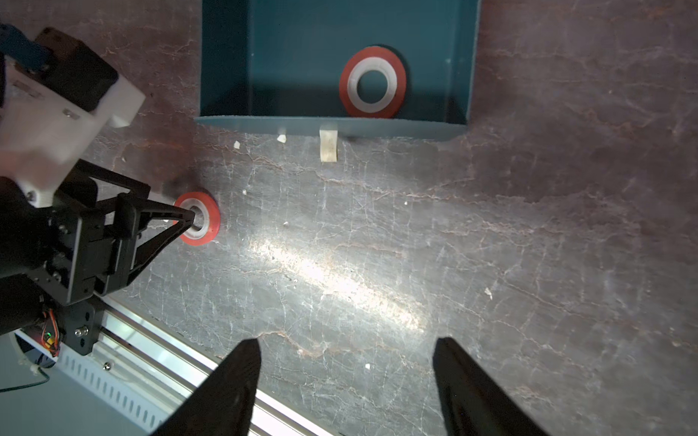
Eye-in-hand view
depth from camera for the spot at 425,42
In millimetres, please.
The spot at 425,42 has a depth from the camera of 197 millimetres.

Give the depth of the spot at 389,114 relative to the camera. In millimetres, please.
The camera sees the spot at 389,114 at a depth of 205 millimetres.

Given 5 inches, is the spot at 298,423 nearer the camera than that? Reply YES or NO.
NO.

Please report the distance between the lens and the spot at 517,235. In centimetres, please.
Along the camera's viewing axis, the spot at 517,235 is 20.6 centimetres out.

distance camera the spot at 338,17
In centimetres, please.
The distance between the lens and the spot at 338,17 is 20.8 centimetres.

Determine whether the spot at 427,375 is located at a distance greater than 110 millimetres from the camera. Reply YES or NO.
YES.

